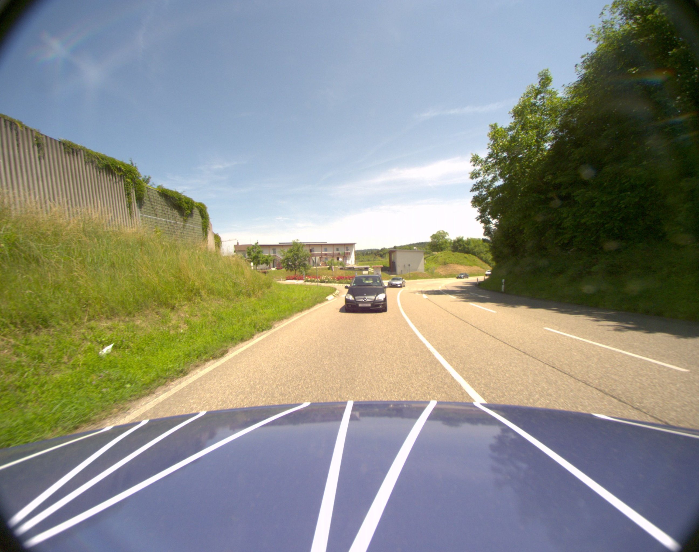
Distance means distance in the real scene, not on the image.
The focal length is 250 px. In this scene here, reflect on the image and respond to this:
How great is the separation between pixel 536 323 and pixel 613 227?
26.5ft

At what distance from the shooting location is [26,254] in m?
5.13

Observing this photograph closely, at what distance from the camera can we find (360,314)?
11.4 metres

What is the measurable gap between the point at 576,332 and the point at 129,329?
12.2 m

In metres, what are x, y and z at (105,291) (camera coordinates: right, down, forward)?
(-5.63, 0.30, 5.63)

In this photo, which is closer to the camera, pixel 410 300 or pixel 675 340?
pixel 675 340

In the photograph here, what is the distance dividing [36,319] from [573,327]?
13.8 metres

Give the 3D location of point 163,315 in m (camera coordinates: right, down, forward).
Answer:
(-5.01, 0.98, 6.56)

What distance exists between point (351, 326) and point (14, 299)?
7389 millimetres

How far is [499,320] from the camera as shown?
9.94 m

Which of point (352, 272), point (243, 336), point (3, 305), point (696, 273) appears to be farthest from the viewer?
point (352, 272)

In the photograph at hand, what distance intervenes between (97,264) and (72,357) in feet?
10.5

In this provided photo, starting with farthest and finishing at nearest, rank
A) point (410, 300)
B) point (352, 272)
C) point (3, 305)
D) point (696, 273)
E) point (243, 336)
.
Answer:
point (352, 272)
point (410, 300)
point (696, 273)
point (243, 336)
point (3, 305)

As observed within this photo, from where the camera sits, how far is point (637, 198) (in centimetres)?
1199

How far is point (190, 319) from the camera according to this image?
23.5 feet

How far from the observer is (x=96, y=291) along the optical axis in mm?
5498

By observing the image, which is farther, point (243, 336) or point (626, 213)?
point (626, 213)

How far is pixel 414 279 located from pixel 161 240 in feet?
158

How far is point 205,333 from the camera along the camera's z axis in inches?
267

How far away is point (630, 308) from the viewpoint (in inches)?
379

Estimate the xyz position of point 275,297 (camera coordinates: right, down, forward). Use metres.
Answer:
(-4.26, 1.05, 13.80)

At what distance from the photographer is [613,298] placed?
11.0m

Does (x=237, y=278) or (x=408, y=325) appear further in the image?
(x=237, y=278)
